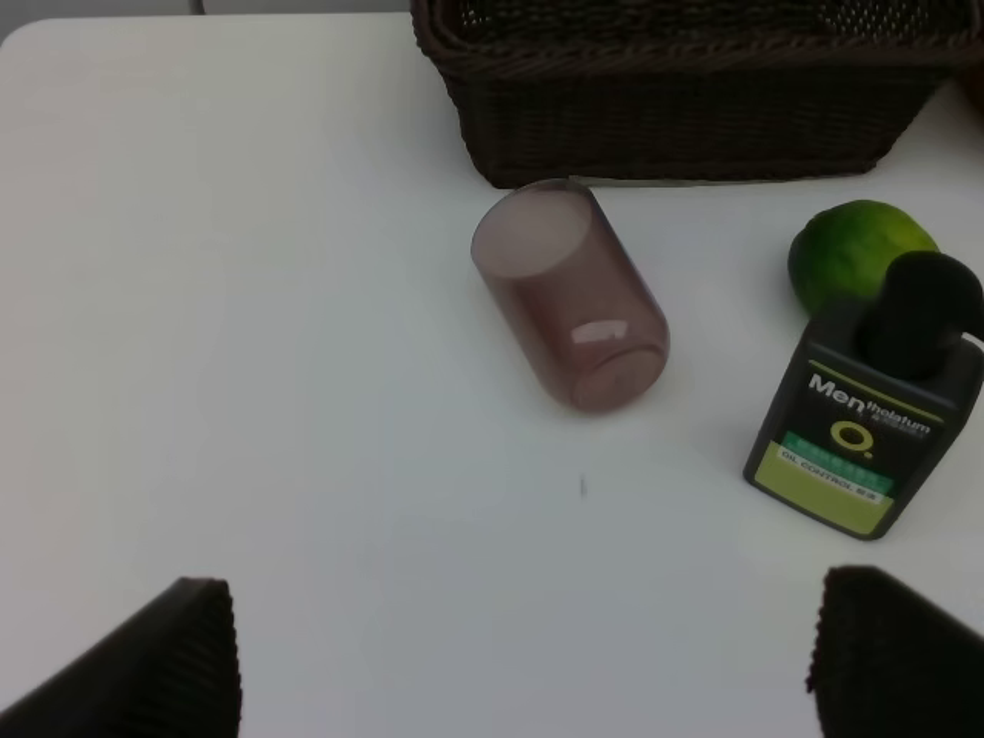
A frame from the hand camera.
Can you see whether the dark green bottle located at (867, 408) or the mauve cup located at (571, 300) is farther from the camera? The mauve cup.
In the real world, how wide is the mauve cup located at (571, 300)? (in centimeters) About 6.1 cm.
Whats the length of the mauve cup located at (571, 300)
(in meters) About 0.113 m.
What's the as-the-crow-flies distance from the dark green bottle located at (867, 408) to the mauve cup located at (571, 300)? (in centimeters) About 13.1 cm.
